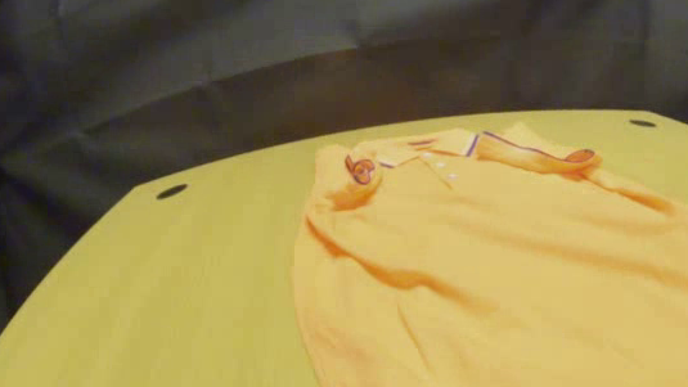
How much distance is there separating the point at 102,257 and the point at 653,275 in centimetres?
60.1

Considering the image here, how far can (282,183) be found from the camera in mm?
574

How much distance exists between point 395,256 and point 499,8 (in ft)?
2.423

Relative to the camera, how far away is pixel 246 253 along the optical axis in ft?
1.252

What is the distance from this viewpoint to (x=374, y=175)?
47.3 cm

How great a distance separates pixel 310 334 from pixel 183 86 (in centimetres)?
74.2

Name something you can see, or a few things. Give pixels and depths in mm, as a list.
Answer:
- wooden table (156,374): 238 mm
- orange polo shirt (516,324): 210 mm

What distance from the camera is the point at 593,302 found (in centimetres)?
21.4

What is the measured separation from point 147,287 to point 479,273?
1.012 feet

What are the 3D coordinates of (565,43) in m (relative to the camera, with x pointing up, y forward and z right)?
(0.426, 0.787, 0.453)

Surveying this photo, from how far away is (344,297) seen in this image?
0.896 feet

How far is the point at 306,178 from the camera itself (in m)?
0.571

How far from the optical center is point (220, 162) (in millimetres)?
814

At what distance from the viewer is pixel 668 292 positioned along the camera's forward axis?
20.3 centimetres

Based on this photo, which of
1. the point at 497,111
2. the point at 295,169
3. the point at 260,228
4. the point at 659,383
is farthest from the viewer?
the point at 497,111

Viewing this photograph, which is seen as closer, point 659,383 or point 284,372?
point 659,383

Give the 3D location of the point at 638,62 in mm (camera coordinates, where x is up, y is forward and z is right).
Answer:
(422, 766, 647)

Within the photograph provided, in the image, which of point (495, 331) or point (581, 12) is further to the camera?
point (581, 12)
